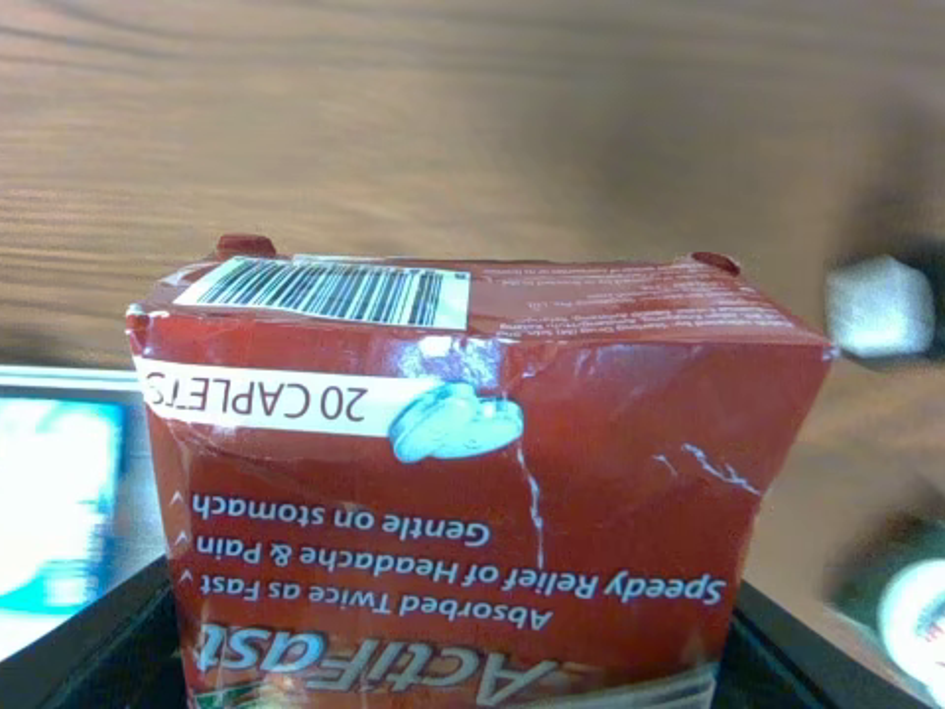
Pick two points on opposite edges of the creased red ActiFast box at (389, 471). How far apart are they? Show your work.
Physical span ~ 6.2 cm
Edge pixels: (156, 471), (776, 471)
Span in pixels = 776 - 156 = 620 px
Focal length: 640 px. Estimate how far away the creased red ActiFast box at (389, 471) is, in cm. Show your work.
Distance from the camera = focal length * physical span / span in pixels = 640 * 6.2 / 620 = 6.4 cm
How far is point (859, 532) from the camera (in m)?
0.31
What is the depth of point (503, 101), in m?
0.34
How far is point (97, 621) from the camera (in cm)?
6.8
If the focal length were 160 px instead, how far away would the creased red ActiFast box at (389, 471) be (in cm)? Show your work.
Distance from the camera = focal length * physical span / span in pixels = 160 * 6.2 / 620 = 1.6 cm
